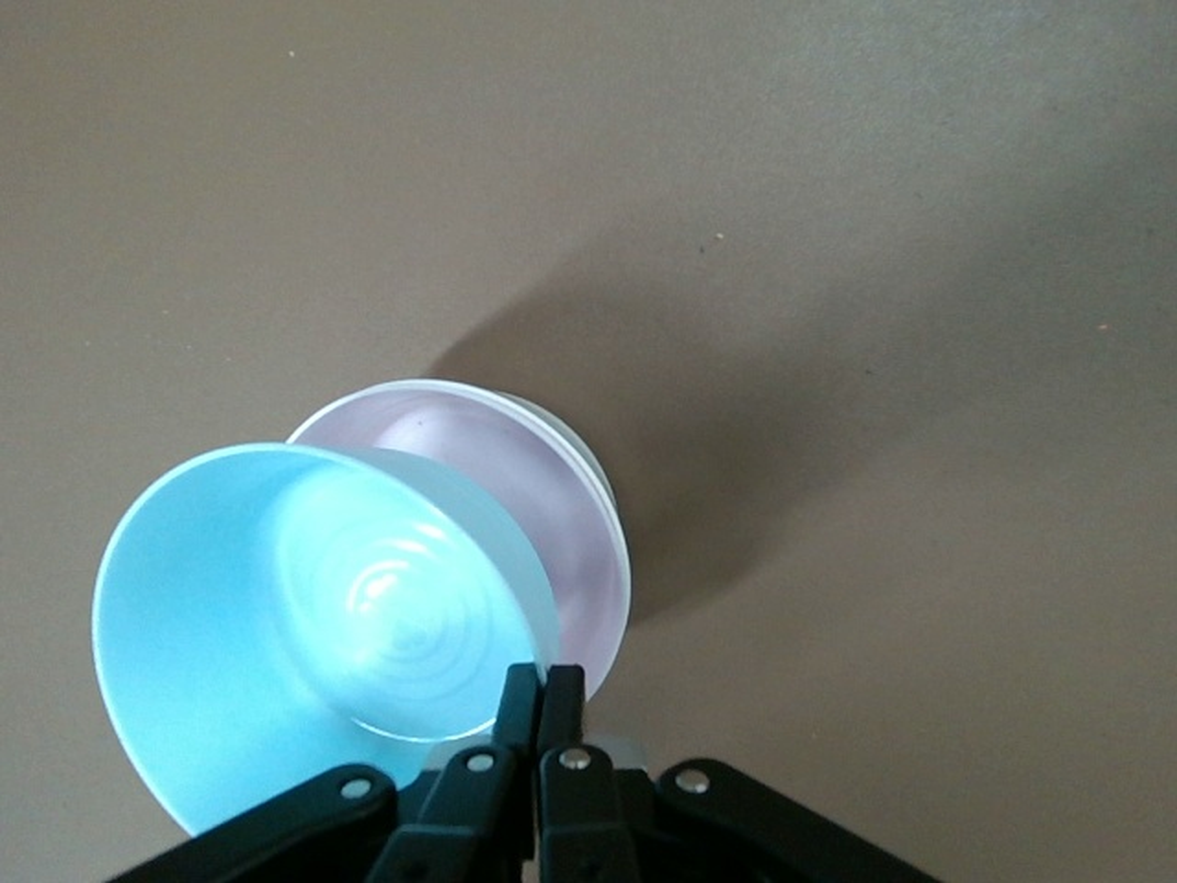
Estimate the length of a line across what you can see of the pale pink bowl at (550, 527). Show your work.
True size ~ 11.1 cm
Edges: (377, 387), (629, 604)
Size in the image = sqrt((629 - 377)**2 + (604 - 387)**2) = 333 px
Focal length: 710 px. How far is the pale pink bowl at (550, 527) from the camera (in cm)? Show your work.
Distance = focal length * true size / size in the image = 710 * 11.1 / 333 = 23.7 cm
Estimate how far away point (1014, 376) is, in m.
0.211
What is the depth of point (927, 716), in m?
0.242
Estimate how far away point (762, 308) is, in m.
0.222
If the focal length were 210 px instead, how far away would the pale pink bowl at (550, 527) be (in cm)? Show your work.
Distance = focal length * true size / size in the image = 210 * 11.1 / 333 = 7.0 cm
